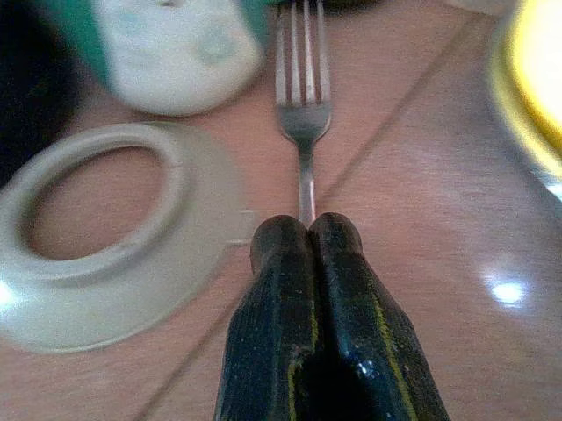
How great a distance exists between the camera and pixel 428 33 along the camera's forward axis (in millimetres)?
177

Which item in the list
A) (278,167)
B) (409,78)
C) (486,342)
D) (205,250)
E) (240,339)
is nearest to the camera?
(240,339)

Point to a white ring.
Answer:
(97, 237)

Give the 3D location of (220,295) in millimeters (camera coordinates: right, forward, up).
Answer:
(-19, 109, -26)

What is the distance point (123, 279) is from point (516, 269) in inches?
4.69

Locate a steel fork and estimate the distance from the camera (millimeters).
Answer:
(302, 97), 155 millimeters

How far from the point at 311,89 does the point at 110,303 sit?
0.116m

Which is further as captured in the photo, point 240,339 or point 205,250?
point 205,250

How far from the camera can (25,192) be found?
0.129 meters

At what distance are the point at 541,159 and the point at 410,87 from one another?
7.5 centimetres

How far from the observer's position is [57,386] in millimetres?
100

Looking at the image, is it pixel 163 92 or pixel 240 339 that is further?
pixel 163 92

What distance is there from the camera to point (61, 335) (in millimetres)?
105

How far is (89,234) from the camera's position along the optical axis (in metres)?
0.125

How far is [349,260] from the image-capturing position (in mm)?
76

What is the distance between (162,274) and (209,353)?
0.092ft

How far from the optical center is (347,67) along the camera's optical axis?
167 millimetres

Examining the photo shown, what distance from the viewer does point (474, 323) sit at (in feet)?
0.321

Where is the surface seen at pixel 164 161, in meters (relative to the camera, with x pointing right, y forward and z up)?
(-0.047, 0.140, 0.020)
